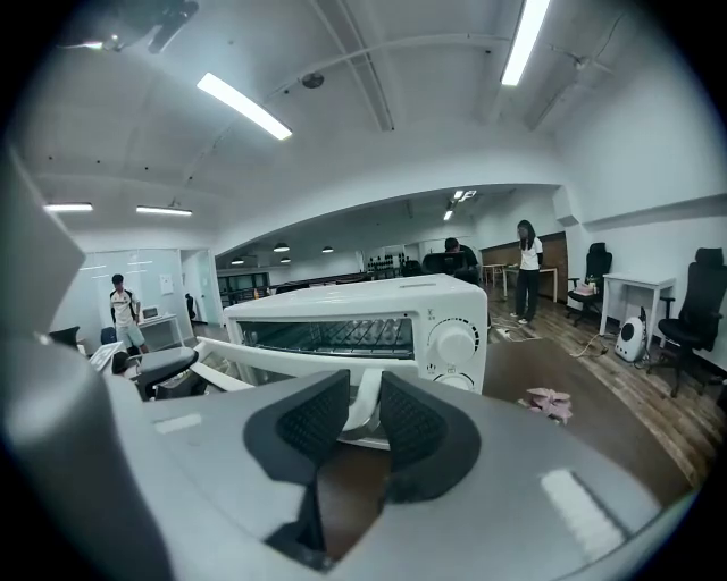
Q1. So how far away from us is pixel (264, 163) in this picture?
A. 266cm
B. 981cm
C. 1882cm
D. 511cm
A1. A

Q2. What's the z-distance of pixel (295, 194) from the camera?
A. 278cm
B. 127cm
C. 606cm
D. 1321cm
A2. A

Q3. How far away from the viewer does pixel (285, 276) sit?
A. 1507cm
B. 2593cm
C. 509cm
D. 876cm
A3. C

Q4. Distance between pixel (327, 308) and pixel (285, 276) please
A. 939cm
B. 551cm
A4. B

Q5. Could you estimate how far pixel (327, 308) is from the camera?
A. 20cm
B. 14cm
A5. A

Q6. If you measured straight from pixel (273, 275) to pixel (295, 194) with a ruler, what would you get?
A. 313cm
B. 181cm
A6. A

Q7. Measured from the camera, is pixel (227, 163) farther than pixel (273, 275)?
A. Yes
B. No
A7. B

